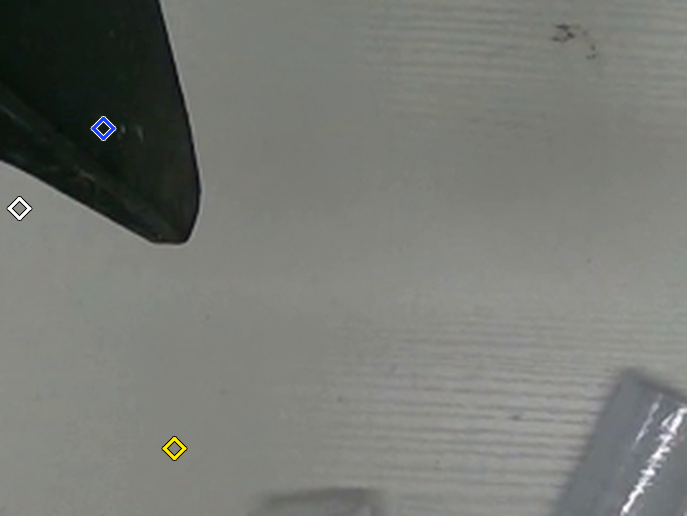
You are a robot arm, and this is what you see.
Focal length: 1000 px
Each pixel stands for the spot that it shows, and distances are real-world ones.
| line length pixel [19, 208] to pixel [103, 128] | 26.9 cm. |
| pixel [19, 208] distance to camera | 37.1 cm. |
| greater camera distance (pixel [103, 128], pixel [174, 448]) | Pixel [174, 448]. |
